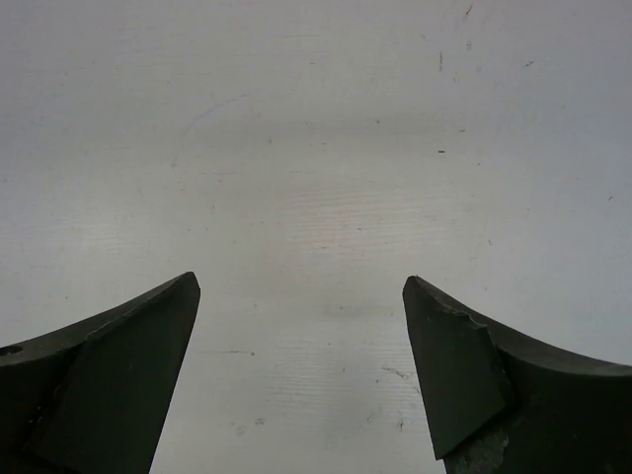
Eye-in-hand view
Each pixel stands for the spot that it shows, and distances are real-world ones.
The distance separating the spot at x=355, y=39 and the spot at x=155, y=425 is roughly 0.288 m.
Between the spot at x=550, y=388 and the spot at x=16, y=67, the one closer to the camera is the spot at x=550, y=388.
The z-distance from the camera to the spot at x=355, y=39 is 0.294 m.
